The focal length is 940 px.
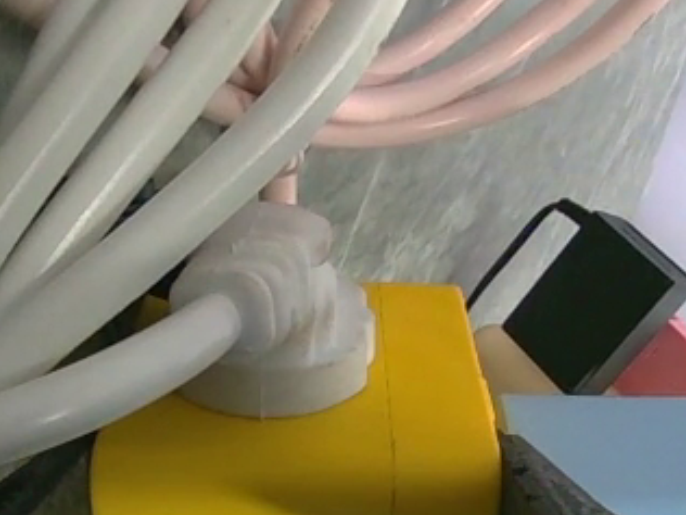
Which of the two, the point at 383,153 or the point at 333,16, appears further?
the point at 383,153

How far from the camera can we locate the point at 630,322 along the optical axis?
28.2 centimetres

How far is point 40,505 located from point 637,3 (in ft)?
0.468

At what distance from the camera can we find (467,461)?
0.426ft

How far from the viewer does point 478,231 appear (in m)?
0.348

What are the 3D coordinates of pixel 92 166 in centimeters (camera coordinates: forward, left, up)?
(10.4, 2.7, 1.0)

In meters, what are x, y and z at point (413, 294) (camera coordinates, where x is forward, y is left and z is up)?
(0.167, -0.013, -0.007)

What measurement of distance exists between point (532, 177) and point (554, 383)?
122 mm

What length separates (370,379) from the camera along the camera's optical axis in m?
0.144

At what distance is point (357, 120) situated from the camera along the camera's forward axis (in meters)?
0.188

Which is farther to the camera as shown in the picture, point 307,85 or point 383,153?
point 383,153

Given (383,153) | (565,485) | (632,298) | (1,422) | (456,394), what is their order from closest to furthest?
1. (1,422)
2. (565,485)
3. (456,394)
4. (383,153)
5. (632,298)

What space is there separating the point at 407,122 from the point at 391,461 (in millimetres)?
84

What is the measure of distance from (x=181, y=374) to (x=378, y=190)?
6.07 inches

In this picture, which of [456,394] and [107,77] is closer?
[107,77]

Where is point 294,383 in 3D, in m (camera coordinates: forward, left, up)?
(0.132, 0.007, -0.018)

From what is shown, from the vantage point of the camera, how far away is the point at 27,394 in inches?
3.79

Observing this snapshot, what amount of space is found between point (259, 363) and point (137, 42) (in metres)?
0.047

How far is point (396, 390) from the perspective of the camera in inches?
5.59

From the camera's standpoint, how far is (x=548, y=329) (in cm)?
29.7

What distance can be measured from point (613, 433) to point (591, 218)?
14.1 cm

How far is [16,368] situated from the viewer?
99mm

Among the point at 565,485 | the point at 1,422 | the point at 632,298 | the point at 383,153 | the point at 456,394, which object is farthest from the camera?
the point at 632,298
